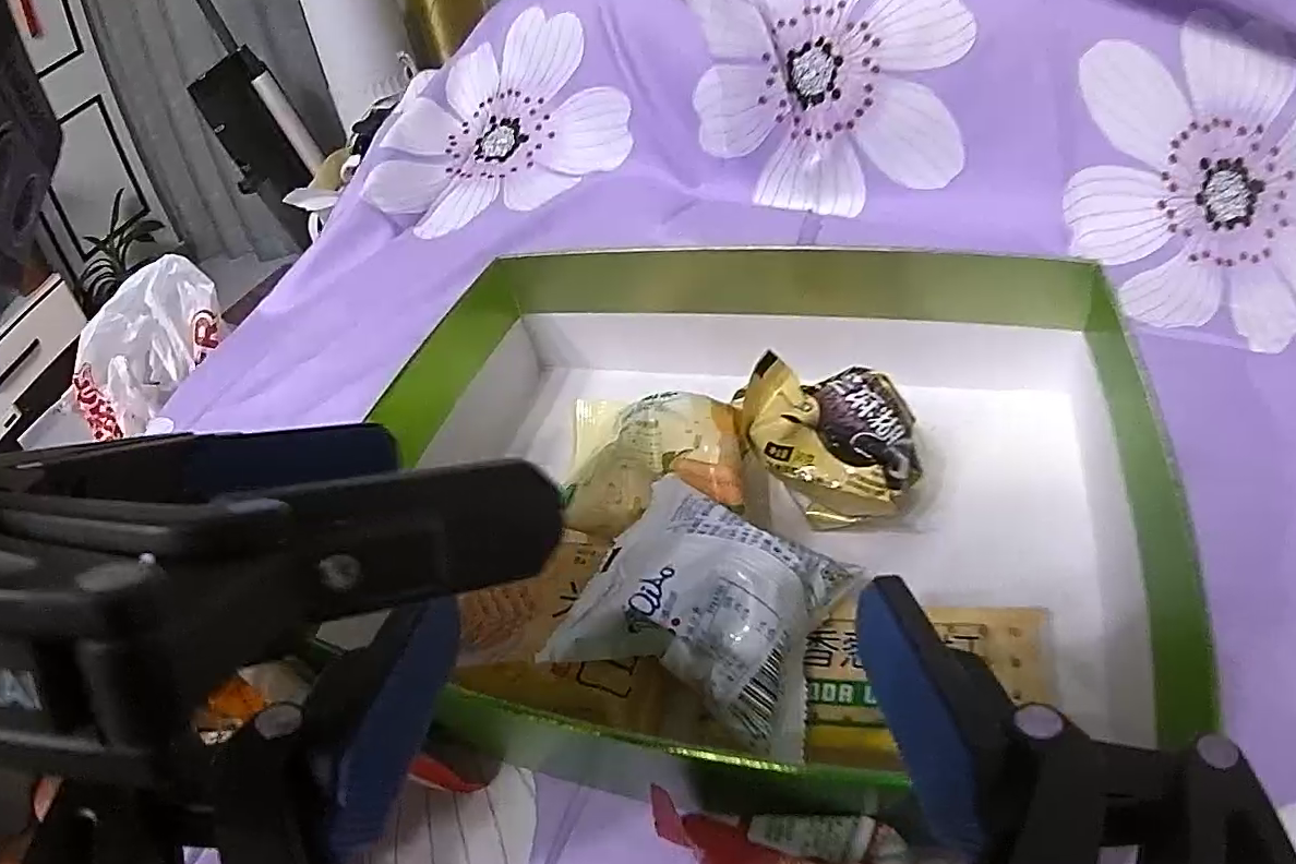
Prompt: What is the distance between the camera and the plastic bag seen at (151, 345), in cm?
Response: 63.2 centimeters

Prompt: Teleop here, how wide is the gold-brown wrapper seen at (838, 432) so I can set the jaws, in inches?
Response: 1.9 inches

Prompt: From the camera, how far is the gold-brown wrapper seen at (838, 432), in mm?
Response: 214 millimeters

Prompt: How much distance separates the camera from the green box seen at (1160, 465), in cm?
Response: 15.4 centimeters

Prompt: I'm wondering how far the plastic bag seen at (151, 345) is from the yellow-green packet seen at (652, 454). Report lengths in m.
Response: 0.738 meters

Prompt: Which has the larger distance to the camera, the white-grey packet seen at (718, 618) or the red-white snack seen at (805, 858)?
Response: the white-grey packet

